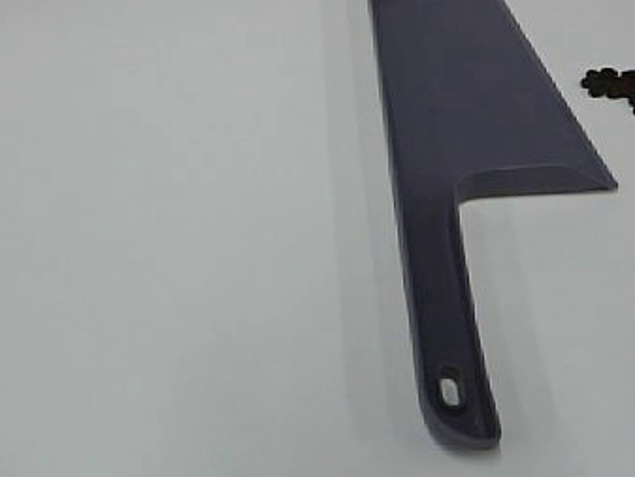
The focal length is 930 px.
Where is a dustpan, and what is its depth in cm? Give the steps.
Position in the image: (464, 108)
Opposite edges: (393, 203), (610, 176)
Span in the image = sqrt((610 - 393)^2 + (203 - 176)^2) = 219 px
Physical span ≈ 11.7 cm
Depth = focal length * physical span / span in the image = 930 * 11.7 / 219 = 49.7 cm
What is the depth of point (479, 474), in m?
0.380
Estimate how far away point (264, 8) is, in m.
0.588
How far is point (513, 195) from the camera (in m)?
0.483
